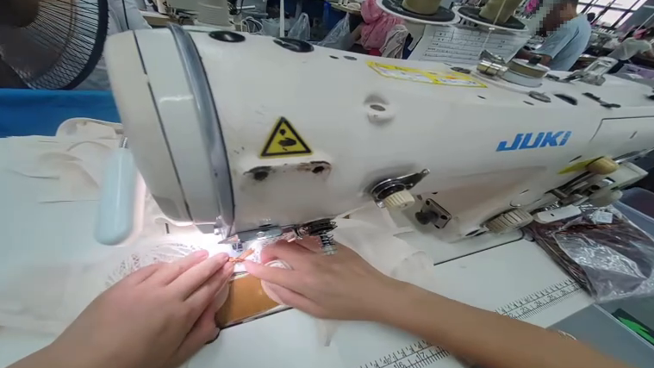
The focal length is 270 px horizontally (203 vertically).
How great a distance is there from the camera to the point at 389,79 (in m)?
0.15

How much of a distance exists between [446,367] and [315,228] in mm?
213

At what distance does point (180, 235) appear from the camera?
29.0 centimetres

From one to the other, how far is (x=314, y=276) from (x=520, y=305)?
0.26 m

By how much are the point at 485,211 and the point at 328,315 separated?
21.5 centimetres

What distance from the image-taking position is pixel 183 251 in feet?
0.87

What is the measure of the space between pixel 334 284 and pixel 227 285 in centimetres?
10.8

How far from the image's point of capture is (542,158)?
206 mm

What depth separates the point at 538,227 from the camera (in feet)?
1.35

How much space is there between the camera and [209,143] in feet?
0.32

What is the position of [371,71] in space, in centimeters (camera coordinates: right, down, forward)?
(2.0, -7.0, 14.6)

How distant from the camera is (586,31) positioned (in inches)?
80.81

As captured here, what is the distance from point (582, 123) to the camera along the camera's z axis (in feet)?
0.67

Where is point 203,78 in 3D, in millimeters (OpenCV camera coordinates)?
(-42, -46, 98)

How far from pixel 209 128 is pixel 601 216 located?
1.879 ft

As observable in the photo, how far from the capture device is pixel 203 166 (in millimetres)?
99

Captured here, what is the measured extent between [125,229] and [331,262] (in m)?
0.16

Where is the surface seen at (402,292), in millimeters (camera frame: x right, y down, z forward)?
(66, 126, 226)
